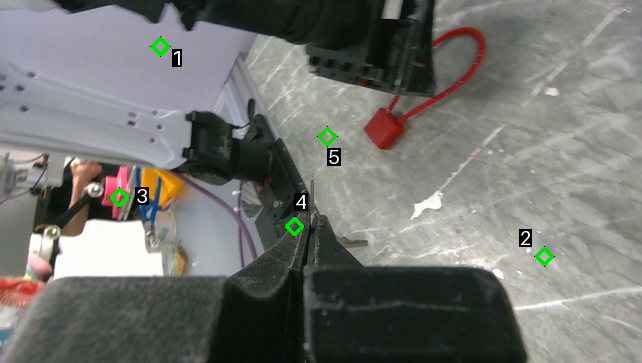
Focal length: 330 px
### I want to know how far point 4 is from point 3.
55.7 inches.

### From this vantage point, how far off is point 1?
24.3 inches.

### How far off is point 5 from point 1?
16.3 inches.

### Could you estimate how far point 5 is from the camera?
17.1 inches.

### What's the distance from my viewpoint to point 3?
50.6 inches.

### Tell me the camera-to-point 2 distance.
9.1 inches.

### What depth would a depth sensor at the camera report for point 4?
5.0 inches.

